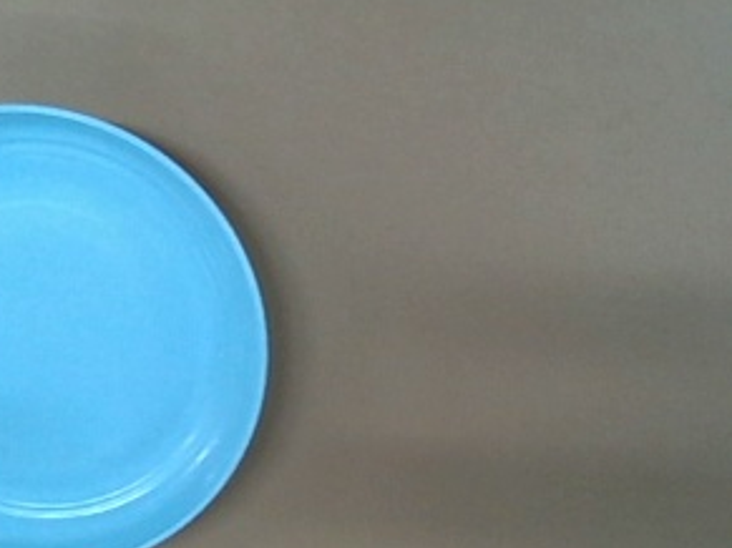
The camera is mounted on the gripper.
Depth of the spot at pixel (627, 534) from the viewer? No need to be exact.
approx. 45 cm
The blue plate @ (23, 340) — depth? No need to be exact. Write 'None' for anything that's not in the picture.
approx. 40 cm
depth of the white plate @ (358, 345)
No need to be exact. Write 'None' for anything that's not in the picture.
None
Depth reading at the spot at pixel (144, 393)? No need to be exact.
approx. 41 cm
